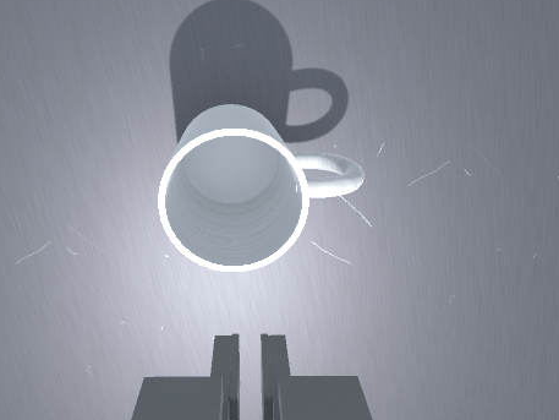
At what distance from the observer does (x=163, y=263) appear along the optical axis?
0.320 metres

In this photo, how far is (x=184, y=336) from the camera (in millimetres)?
341

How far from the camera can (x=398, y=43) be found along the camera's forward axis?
0.291 metres

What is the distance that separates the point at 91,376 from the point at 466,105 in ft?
1.084

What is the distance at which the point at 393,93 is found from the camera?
0.301 meters

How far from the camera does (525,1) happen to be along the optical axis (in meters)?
0.292

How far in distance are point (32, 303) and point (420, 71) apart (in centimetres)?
30.9

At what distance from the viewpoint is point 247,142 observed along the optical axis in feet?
0.970

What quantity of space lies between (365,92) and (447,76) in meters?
0.053

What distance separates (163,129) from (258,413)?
0.773ft

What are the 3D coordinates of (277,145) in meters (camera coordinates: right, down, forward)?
(-0.001, -0.028, 0.201)

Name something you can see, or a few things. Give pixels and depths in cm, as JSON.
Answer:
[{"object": "mug", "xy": [242, 190], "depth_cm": 30.6}]

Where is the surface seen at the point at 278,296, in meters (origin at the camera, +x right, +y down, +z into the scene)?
(-0.001, 0.063, 0.339)

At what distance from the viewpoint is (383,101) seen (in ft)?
0.989

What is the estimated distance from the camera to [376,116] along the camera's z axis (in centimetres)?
30.4
